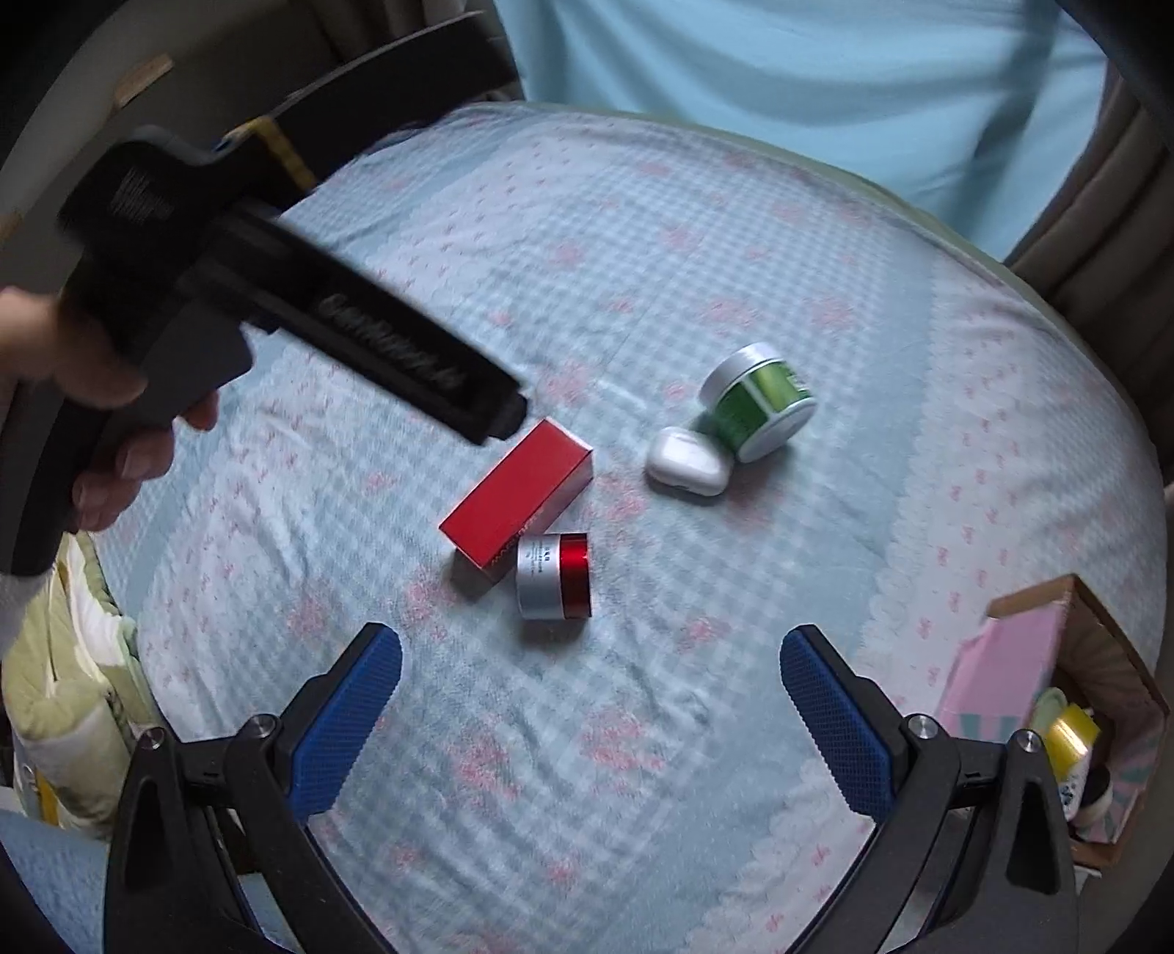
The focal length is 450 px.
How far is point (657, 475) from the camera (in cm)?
30.4
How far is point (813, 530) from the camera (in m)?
0.291
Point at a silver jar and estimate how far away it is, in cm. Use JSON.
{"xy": [555, 585], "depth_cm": 25.0}
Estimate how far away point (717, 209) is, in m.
0.410
